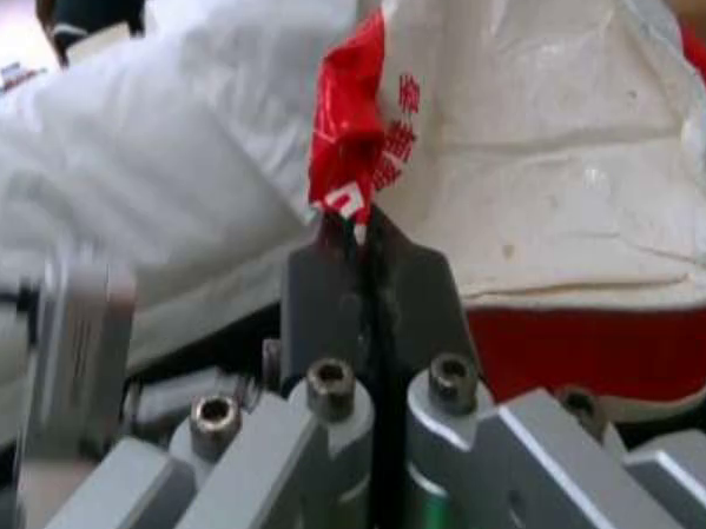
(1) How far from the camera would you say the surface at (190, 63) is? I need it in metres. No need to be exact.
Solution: Around 0.49 m.
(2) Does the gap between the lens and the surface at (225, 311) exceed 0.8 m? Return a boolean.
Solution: False
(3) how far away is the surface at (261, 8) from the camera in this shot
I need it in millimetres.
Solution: Around 452 mm.
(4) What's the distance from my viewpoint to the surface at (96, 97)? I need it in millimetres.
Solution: Around 485 mm.
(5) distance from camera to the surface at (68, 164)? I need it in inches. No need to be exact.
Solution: Around 19 in.
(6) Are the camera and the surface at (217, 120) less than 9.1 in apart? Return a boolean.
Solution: False
